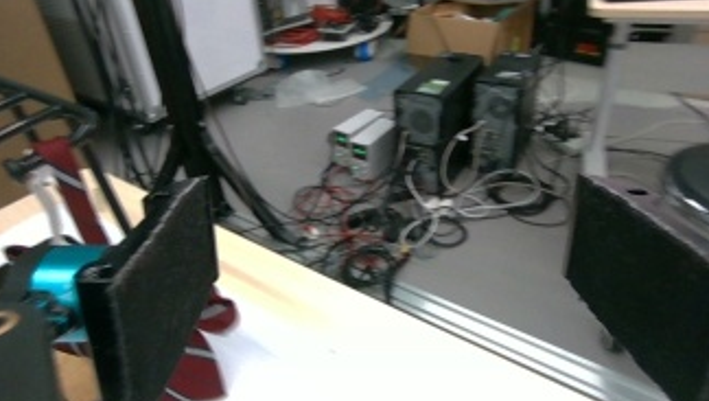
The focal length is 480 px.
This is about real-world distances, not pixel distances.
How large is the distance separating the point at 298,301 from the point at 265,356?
57mm

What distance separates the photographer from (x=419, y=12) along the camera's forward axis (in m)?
2.577

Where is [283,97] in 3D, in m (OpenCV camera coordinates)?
(-0.368, -0.532, 2.435)

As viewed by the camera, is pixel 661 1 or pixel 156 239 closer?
pixel 156 239

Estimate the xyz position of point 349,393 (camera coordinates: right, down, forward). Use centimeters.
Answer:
(-0.4, 12.8, 32.0)

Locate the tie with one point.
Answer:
[195, 373]

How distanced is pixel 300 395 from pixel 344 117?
1973 millimetres

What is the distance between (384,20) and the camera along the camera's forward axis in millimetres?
3046

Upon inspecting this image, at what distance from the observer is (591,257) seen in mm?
95

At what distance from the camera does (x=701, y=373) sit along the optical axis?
0.231ft

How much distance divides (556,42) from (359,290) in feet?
6.329

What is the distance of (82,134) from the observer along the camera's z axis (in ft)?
0.775

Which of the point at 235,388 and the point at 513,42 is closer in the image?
the point at 235,388

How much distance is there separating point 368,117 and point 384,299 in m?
0.836

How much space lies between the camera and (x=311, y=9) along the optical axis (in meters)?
2.880

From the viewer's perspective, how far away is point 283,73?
2753mm

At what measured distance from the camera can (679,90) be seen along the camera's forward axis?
1482 millimetres

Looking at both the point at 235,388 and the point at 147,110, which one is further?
the point at 147,110
